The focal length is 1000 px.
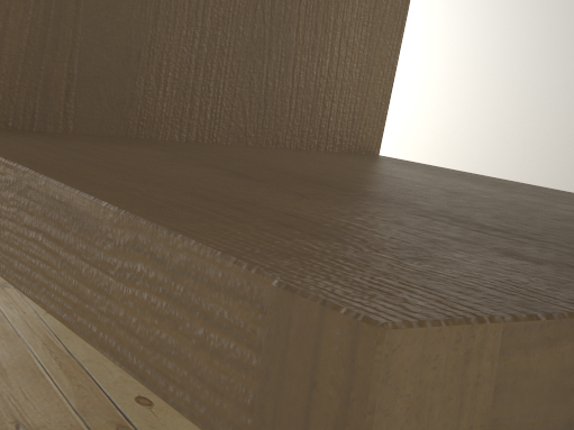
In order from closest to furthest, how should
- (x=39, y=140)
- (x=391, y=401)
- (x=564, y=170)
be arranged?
(x=391, y=401) → (x=39, y=140) → (x=564, y=170)

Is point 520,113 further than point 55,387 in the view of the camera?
Yes

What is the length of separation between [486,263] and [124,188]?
0.46ft

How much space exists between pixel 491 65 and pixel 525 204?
17.4 feet

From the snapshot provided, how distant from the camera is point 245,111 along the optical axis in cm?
67

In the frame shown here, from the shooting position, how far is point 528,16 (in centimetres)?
542

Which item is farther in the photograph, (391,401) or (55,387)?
(55,387)

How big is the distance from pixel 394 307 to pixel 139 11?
1.34 ft

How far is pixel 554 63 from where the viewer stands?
5237 millimetres

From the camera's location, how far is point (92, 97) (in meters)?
0.60

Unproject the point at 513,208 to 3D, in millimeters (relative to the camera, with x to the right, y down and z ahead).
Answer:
(109, -4, 497)

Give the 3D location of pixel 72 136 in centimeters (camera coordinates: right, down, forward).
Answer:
(-13, -5, 57)

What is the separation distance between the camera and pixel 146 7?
1.97 ft

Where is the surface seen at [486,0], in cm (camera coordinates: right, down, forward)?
(113, -122, 572)

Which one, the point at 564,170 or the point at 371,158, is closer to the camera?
the point at 371,158

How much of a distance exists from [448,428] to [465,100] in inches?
227

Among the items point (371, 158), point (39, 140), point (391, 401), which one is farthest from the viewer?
point (371, 158)

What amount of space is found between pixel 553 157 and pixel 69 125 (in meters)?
4.87

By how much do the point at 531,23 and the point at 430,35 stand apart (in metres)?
0.89

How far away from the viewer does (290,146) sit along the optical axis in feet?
2.30

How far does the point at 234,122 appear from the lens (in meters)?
0.67

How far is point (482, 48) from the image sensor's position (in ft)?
18.8

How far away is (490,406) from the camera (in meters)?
0.24
